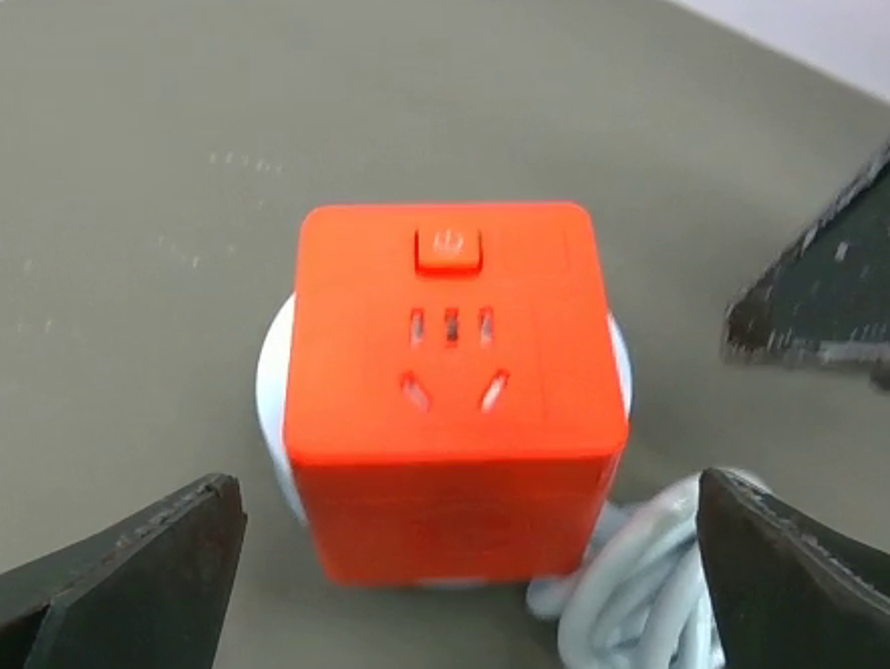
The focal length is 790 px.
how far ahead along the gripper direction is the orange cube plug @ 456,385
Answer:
0.5 cm
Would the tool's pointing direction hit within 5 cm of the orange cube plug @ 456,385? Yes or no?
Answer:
Yes
